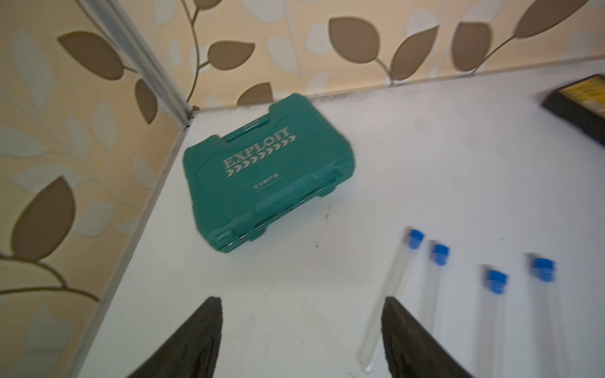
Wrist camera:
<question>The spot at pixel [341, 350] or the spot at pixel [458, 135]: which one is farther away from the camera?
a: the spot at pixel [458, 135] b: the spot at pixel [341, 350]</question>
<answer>a</answer>
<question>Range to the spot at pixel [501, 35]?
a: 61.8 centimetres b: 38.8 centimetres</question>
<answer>b</answer>
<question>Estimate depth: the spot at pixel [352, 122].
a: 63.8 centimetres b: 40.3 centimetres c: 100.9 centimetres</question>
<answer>b</answer>
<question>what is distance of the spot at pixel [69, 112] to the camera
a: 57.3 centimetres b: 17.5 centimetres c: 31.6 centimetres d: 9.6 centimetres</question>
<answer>c</answer>
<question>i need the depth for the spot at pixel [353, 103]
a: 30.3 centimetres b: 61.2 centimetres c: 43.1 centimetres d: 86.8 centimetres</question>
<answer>c</answer>
